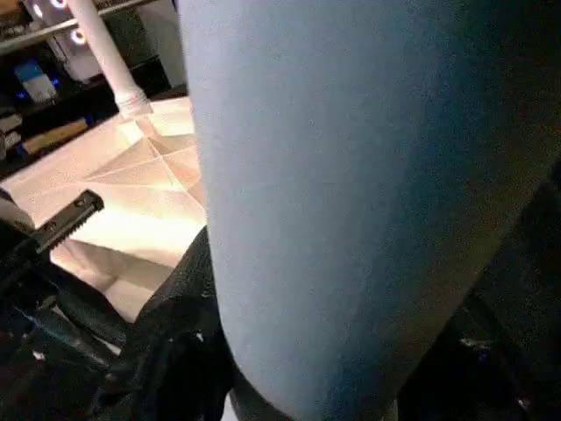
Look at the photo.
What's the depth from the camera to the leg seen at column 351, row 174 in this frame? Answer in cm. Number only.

4.2

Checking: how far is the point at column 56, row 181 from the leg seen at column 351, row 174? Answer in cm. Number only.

49.3

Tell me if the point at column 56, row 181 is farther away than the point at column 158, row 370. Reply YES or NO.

YES.

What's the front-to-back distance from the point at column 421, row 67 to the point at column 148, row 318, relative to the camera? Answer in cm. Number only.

3.6

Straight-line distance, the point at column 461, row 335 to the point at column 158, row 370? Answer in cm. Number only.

5.9

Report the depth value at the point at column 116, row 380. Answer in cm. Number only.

6.2

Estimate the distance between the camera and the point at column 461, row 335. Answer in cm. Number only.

6.9

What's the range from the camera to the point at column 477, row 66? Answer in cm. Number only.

3.5

